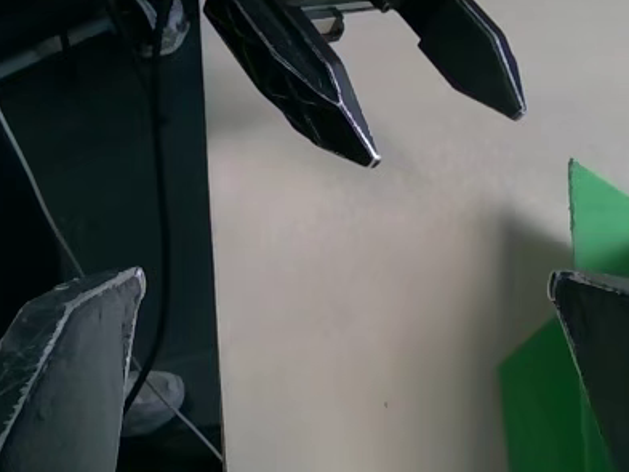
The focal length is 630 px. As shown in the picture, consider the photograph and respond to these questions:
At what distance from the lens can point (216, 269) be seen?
0.828 feet

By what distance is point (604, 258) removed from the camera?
0.639 ft

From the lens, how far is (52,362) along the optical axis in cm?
7.0

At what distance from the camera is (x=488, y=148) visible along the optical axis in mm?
280

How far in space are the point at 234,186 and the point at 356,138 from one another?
0.129 meters

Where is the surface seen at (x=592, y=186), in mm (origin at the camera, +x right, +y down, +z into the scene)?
(100, -18, 223)

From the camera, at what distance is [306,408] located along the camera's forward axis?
0.670 feet

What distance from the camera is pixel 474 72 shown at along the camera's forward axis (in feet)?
0.690

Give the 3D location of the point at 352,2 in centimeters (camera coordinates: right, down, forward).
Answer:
(1.4, -8.5, 22.5)

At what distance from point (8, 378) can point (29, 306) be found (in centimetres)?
1.3

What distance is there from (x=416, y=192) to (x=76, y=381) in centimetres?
20.9

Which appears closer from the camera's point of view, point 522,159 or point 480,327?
point 480,327

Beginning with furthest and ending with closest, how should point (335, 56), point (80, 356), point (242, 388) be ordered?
1. point (242, 388)
2. point (335, 56)
3. point (80, 356)

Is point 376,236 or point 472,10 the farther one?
point 376,236

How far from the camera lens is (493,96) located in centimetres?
20.7

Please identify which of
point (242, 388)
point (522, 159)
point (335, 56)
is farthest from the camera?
point (522, 159)

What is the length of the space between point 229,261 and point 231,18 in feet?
0.335

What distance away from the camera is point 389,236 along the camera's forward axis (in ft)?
0.832

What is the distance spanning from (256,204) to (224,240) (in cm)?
2.4

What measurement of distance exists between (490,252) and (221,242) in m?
0.108

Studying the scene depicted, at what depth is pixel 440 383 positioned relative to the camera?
0.205 metres

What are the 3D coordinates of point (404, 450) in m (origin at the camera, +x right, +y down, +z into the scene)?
(0.027, 0.065, 0.191)

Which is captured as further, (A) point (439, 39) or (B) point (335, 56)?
(A) point (439, 39)
